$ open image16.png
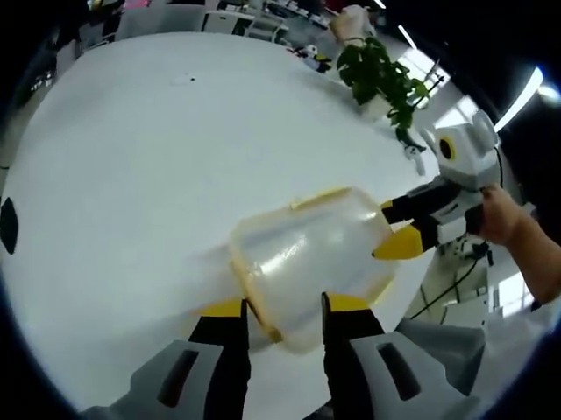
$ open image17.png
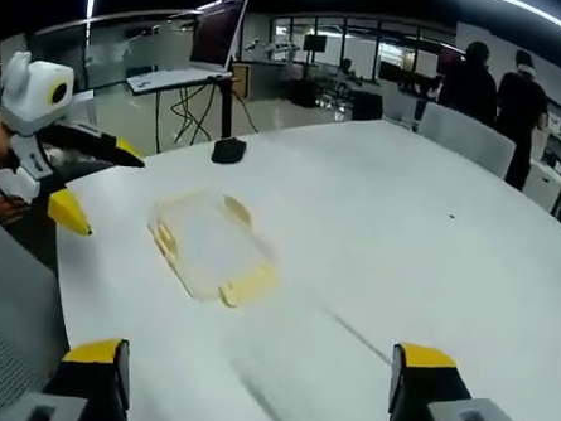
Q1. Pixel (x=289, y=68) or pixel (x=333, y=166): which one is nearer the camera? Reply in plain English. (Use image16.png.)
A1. Weighing pixel (x=289, y=68) against pixel (x=333, y=166) for camera distance, the nearer is pixel (x=333, y=166).

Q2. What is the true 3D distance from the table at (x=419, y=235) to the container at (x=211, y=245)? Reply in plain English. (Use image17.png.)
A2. From the table at (x=419, y=235) to the container at (x=211, y=245) it is 0.308 m.

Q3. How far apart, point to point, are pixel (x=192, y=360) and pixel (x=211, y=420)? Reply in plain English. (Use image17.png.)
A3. The vector from pixel (x=192, y=360) to pixel (x=211, y=420) has a length of 0.057 m.

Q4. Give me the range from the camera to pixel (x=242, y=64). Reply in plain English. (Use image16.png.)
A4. Pixel (x=242, y=64) lies at roughly 0.395 m from the camera.

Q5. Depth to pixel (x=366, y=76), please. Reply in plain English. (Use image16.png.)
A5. The depth of pixel (x=366, y=76) is 0.439 m.

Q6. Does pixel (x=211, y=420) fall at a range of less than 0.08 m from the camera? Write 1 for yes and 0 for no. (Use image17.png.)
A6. 0

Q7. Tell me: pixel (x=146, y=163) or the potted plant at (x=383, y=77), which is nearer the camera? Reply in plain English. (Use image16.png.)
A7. Of pixel (x=146, y=163) and the potted plant at (x=383, y=77), the one in front from the camera's view is pixel (x=146, y=163).

